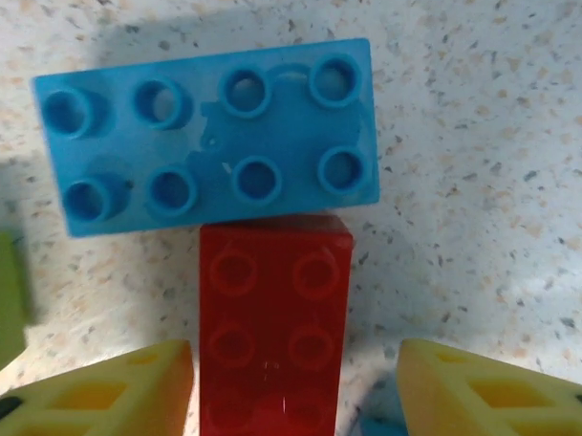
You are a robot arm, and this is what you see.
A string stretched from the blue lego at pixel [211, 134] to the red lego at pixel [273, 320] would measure 1.6 inches.
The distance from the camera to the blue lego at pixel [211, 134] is 2.8 inches.
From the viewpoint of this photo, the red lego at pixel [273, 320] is 3.1 inches away.
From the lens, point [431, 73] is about 3.5 inches away.
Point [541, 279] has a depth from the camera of 3.9 inches.
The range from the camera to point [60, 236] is 3.7 inches.
